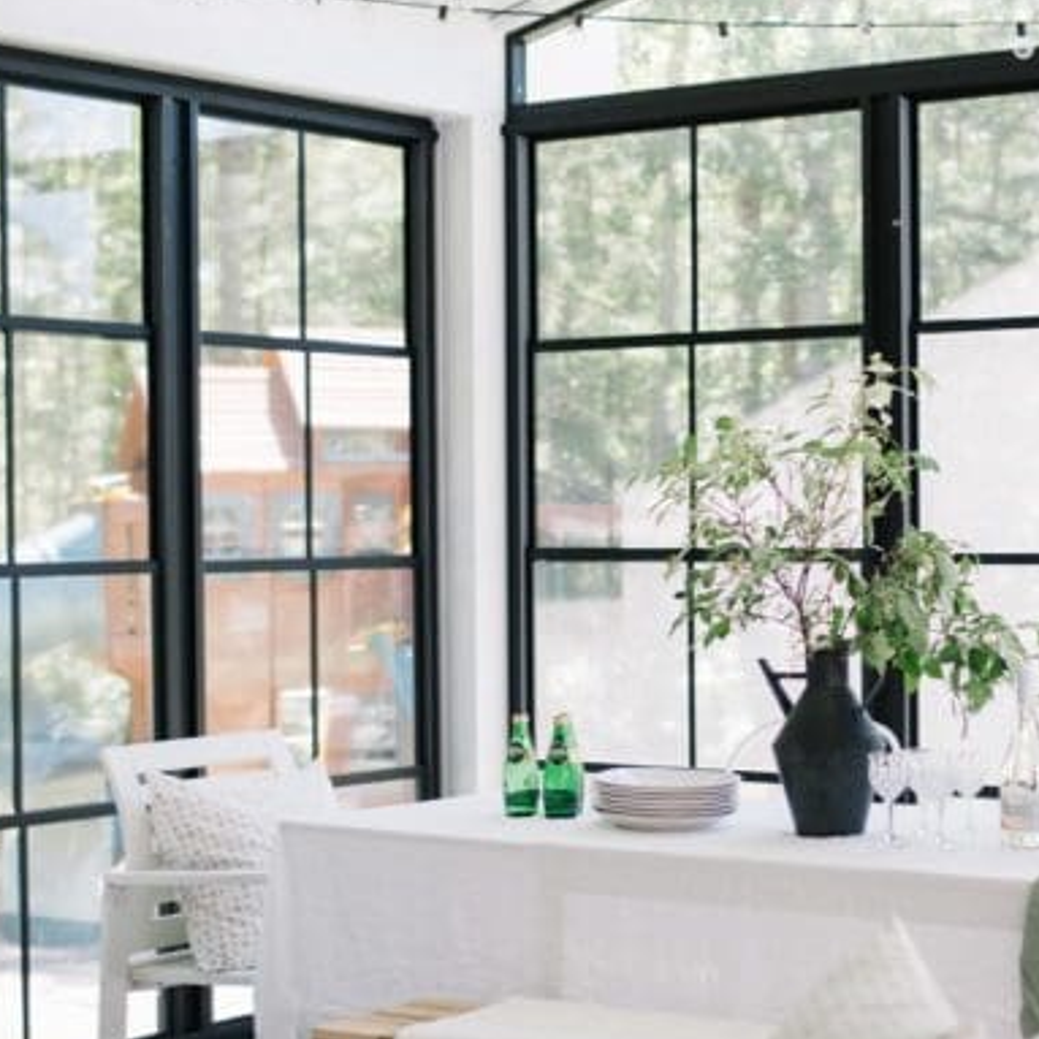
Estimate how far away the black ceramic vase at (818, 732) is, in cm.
442.6
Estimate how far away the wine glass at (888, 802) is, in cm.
447.7
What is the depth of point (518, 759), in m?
4.828
